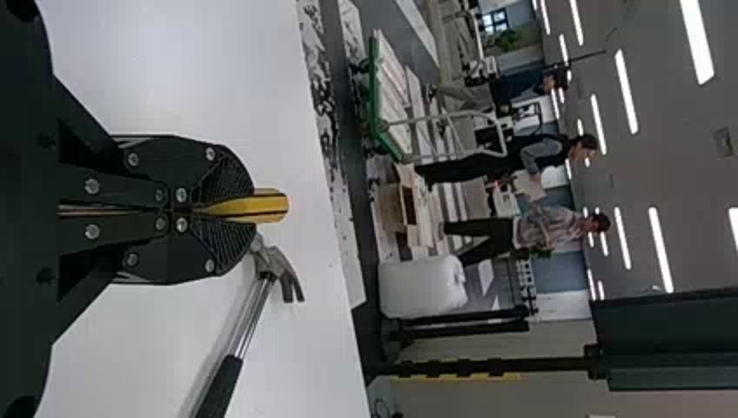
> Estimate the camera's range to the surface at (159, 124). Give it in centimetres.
roughly 31.5 centimetres
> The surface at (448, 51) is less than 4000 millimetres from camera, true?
no
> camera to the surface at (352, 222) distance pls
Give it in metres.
roughly 2.353 metres
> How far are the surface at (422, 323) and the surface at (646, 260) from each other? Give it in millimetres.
roughly 5492 millimetres
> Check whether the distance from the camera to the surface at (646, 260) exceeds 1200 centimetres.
no
